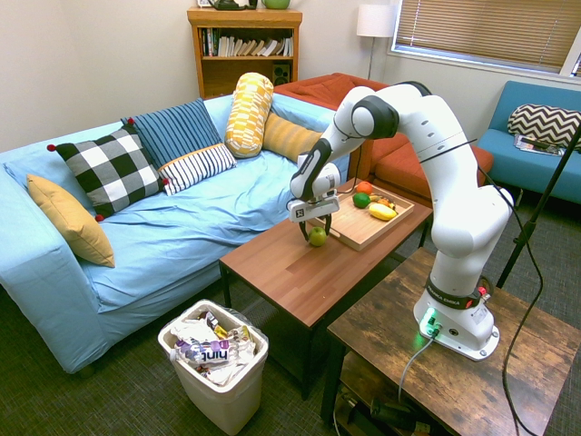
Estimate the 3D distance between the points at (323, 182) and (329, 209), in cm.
21.4
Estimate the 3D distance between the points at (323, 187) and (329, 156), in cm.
15.8
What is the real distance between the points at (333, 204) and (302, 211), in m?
0.12
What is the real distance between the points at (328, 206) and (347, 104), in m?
0.48
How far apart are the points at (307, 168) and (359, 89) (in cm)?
28.0
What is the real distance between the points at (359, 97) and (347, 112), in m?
0.05
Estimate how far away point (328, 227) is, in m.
1.41
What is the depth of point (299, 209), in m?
1.33
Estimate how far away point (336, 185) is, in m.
1.21
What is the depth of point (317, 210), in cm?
135.2
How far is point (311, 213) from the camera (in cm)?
134.9
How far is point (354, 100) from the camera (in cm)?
93.2
